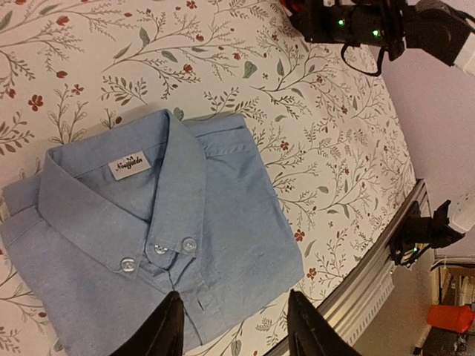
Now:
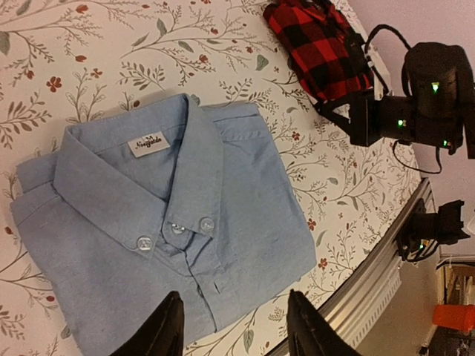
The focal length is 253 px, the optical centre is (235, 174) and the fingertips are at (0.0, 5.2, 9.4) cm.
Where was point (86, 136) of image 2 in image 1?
[67, 159]
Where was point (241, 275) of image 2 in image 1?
[225, 292]
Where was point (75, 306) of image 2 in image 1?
[64, 323]
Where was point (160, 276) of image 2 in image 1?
[145, 295]
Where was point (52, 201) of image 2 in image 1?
[37, 224]
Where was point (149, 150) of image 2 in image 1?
[130, 172]
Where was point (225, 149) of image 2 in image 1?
[209, 166]
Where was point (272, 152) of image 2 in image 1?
[257, 166]
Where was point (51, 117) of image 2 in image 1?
[34, 137]
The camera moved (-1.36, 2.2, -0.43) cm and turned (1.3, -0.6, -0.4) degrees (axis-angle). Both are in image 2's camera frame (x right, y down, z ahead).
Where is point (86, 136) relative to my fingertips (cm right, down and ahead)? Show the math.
In image 1: (67, 159)
Lens distortion: too large to triangulate
Depth ≈ 18.3 cm
Right of the camera ≈ -12.3 cm
Down from the camera ≈ -3.2 cm
Offset = (right, down, depth) - fingertips = (-12.3, -3.2, 18.3) - (0.0, 5.2, 9.4) = (-12.3, -8.4, 8.9) cm
If I closed now, would that point be between the fingertips? no
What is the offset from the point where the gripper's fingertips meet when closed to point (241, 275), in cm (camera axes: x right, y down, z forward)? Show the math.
In image 1: (225, 292)
Lens distortion: too large to triangulate
Depth ≈ 22.2 cm
Right of the camera ≈ 0.6 cm
Down from the camera ≈ 9.4 cm
Offset = (right, down, depth) - fingertips = (0.6, 9.4, 22.2) - (0.0, 5.2, 9.4) = (0.6, 4.2, 12.8) cm
If I closed now, would that point be between the fingertips? no
